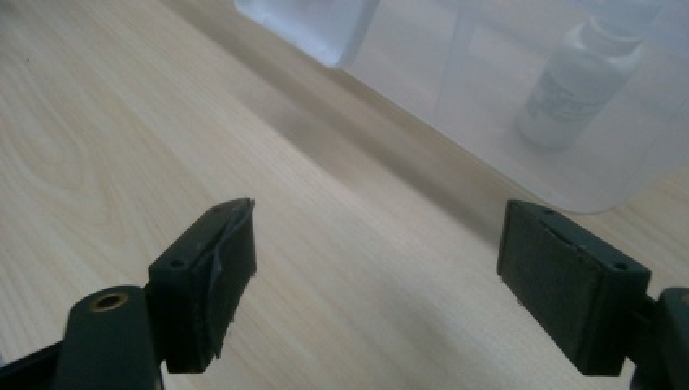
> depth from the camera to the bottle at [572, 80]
14.3 cm
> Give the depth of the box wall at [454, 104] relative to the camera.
19.6 cm
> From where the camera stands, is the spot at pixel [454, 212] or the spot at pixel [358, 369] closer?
the spot at pixel [358, 369]
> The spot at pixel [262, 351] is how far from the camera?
14.5 cm
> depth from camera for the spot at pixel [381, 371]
13.9 cm
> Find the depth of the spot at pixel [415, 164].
18.0 cm
